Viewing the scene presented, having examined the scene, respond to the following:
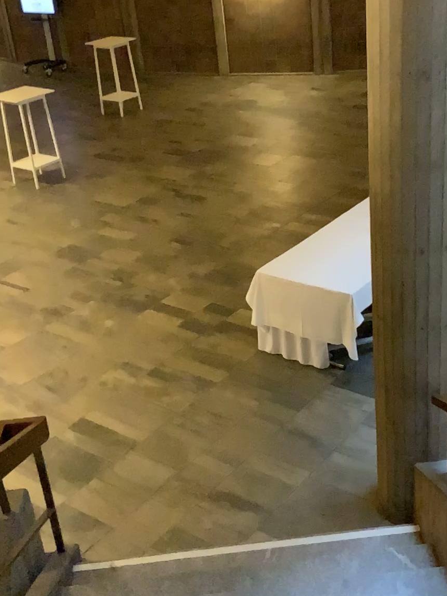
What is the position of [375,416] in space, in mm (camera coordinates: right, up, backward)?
(840, -656, -4570)

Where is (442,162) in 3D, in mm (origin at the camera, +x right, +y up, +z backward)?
(997, 617, -3750)

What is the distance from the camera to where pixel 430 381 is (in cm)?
432

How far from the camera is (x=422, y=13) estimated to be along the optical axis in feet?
11.5

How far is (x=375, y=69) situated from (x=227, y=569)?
8.51 ft

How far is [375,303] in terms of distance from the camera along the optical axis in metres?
4.26

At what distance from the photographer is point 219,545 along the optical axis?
15.5 feet

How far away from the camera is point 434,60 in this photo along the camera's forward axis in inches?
141

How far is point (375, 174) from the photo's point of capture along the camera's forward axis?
3879 mm

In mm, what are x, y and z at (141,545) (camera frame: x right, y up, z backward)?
(-466, -1410, -4787)

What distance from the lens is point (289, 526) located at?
192 inches

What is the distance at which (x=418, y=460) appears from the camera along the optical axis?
4.49m

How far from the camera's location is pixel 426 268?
4032 mm
